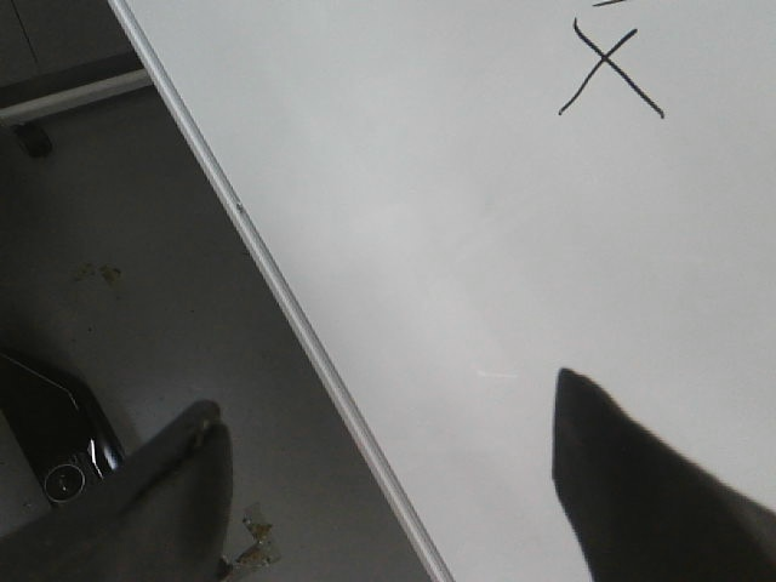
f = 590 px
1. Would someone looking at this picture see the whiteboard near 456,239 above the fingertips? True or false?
true
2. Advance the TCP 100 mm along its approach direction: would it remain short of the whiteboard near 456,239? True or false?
true
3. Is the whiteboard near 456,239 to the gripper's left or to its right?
right
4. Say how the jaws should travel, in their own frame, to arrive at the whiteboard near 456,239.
40 mm to the right, 30 mm down, 235 mm forward
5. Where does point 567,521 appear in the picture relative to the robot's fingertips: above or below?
below
